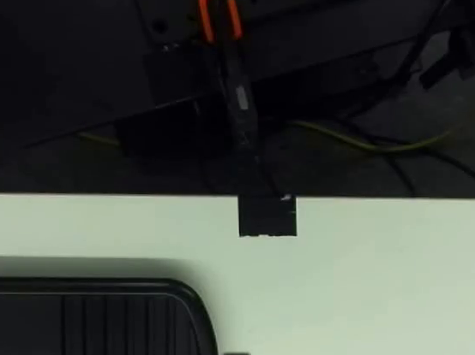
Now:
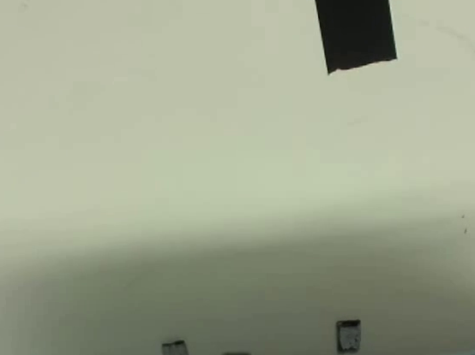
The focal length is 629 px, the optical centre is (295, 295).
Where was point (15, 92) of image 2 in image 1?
[377, 308]
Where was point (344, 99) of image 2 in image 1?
out of view
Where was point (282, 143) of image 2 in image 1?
out of view
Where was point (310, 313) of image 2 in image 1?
out of view
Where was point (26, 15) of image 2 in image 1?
[399, 259]
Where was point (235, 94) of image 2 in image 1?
out of view
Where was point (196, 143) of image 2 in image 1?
out of view
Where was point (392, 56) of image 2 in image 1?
out of view
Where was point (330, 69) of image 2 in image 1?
out of view
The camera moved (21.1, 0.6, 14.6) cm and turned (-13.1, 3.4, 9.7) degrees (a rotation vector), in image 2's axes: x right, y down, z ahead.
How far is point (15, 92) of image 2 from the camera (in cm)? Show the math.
Match in image 1: (377, 308)
Lens distortion: small
With the camera's turn undone = (377, 308) rotated by (13.1, -3.4, -9.7) degrees = (329, 152)
Shift in x = 329 - 15 = 314 px
Pixels from centre = 329 - 295 = 34 px
Depth = (focal length * move right - pixels from centre * move ahead) / shift = (629 * 21.1 - 34 * 14.6) / 314 = (13271.9 - 496.4) / 314 = 12775.5 / 314 = 40.7 cm
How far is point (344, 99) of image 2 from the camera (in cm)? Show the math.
Match in image 1: out of view, so can't triangulate
Estimated depth ~ 44.2 cm
